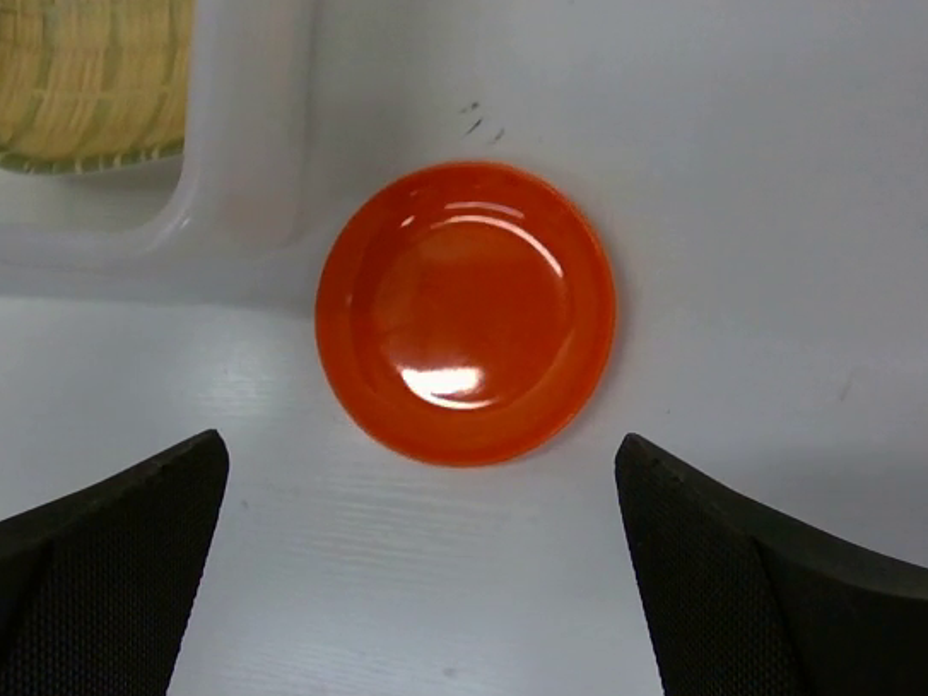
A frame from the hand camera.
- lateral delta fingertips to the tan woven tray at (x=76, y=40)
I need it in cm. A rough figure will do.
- left by 22 cm
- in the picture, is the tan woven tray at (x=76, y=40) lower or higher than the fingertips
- higher
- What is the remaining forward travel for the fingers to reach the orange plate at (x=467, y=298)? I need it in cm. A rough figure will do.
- 16 cm
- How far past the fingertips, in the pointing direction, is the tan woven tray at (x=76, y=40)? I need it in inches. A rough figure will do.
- 13 in
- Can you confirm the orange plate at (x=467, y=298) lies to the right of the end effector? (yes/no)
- yes
